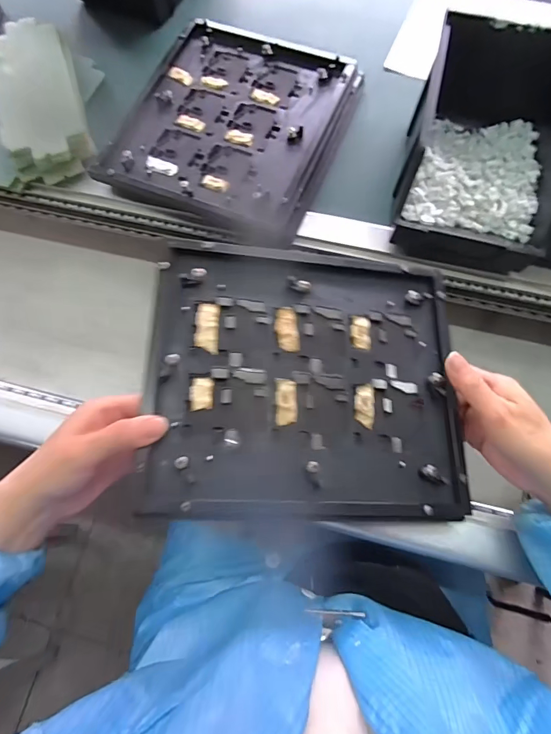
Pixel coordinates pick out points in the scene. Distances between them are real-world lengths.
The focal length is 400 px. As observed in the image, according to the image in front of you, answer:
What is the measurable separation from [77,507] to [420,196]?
43.1 cm

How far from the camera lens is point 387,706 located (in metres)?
0.232

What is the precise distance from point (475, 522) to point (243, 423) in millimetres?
222

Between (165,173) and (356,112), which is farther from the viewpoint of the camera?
(356,112)

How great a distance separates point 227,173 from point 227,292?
0.189m

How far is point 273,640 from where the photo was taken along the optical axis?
0.275 metres

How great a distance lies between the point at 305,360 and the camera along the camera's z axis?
356 mm

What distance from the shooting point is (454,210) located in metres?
0.427

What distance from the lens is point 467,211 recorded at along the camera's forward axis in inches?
17.05

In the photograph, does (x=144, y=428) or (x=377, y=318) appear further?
(x=377, y=318)

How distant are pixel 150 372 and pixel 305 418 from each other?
132 millimetres

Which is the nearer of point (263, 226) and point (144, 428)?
point (144, 428)

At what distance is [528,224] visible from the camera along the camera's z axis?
1.379ft

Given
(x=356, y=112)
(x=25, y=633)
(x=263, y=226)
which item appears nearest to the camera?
(x=263, y=226)

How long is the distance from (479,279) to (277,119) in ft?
1.001

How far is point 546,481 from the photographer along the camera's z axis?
1.003ft

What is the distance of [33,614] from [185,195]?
104.3 cm

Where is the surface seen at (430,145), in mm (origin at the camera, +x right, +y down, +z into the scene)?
(168, -240, 436)

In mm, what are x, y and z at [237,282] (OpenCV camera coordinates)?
(-34, -76, 361)

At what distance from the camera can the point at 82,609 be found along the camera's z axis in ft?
3.210

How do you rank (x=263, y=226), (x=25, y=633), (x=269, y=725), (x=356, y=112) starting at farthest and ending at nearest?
(x=25, y=633) > (x=356, y=112) > (x=263, y=226) > (x=269, y=725)

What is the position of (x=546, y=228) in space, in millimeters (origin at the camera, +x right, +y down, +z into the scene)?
(265, -135, 394)

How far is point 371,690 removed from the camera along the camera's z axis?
243 millimetres
